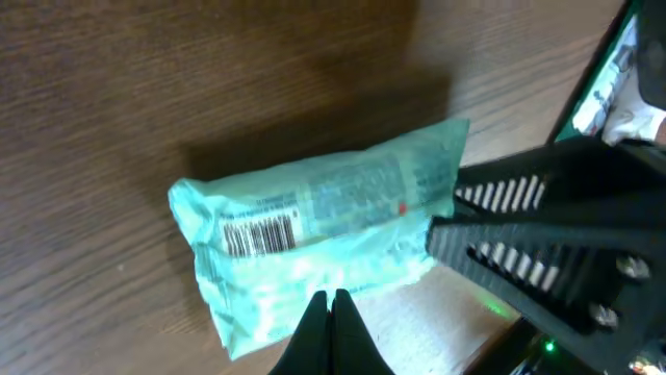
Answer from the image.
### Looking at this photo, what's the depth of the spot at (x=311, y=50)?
12.8 centimeters

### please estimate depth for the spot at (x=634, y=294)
11.1 centimeters

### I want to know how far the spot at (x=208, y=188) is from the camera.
11.5 centimeters

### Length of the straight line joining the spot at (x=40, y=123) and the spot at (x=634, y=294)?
18.9 centimeters

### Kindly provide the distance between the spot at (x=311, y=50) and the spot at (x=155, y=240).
9.0 centimeters

